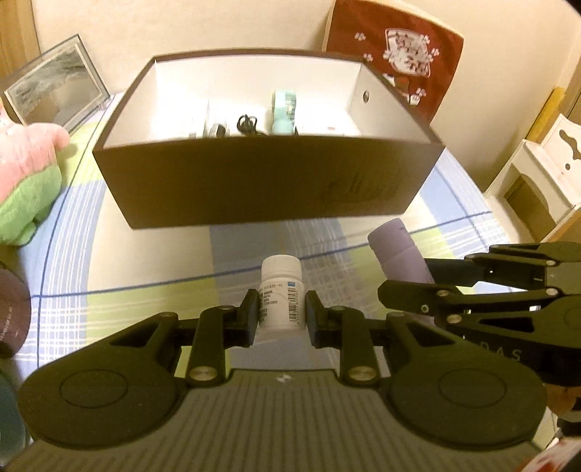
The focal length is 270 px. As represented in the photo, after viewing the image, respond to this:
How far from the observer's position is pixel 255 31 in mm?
454

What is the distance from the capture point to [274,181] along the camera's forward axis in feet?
0.820

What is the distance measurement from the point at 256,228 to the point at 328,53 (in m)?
0.301

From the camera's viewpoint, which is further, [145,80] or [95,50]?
[95,50]

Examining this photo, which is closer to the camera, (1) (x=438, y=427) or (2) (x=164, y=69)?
(1) (x=438, y=427)

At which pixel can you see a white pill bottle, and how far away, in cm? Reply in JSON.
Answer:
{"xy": [280, 296], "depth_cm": 13.9}

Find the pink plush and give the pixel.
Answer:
(25, 174)

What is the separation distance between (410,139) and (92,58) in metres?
0.610

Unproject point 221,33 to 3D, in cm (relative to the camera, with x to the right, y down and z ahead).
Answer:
(-12.6, -40.3, 43.8)

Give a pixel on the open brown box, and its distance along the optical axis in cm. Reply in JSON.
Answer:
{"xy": [268, 181], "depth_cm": 24.9}

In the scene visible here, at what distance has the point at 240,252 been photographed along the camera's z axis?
281mm

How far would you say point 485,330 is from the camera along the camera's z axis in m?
0.083

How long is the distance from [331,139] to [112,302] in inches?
10.26

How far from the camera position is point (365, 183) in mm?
271

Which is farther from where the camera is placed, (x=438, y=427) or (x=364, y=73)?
(x=364, y=73)

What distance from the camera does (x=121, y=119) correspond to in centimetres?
23.7

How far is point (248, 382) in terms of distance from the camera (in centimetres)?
5.8

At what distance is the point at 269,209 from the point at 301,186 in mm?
45

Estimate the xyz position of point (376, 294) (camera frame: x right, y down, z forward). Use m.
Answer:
(0.097, 0.067, 0.267)

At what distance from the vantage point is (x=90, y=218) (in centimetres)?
28.0
